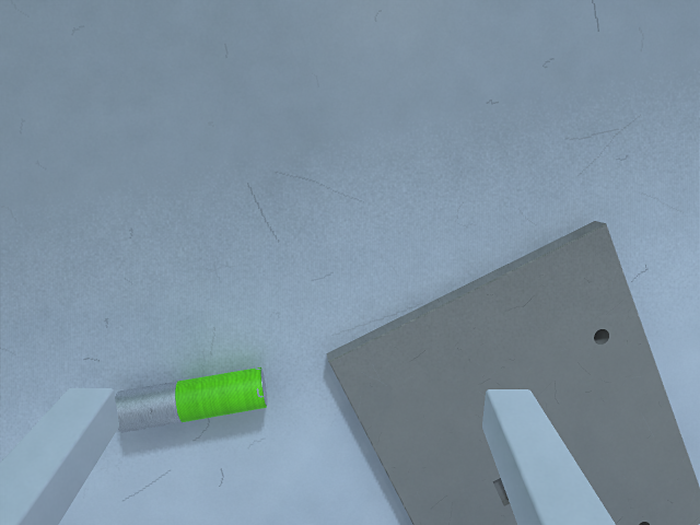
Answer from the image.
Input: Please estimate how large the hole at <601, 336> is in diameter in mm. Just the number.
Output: 6
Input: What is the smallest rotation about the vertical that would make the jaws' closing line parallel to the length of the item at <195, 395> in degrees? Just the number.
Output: 8
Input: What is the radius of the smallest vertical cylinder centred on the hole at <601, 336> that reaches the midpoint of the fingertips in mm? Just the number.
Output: 116
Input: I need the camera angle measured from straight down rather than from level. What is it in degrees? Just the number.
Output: 14
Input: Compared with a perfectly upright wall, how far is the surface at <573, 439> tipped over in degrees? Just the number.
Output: 90
